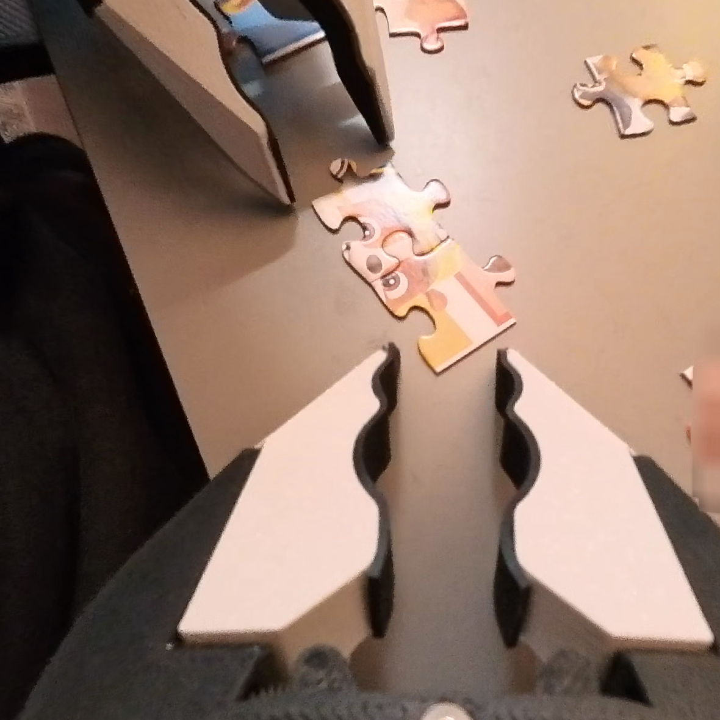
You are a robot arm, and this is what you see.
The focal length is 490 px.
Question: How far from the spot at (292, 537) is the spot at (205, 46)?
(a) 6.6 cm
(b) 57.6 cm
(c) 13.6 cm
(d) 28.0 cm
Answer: (c) 13.6 cm

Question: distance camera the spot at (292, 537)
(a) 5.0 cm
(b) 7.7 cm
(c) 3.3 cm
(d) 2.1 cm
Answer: (b) 7.7 cm

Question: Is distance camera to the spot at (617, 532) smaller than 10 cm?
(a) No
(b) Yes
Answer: (b) Yes

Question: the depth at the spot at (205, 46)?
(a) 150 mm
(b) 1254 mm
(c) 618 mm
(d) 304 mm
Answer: (a) 150 mm

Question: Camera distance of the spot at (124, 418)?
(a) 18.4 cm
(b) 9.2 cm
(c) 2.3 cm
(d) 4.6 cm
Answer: (a) 18.4 cm

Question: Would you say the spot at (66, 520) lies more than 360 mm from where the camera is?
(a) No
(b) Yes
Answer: (a) No

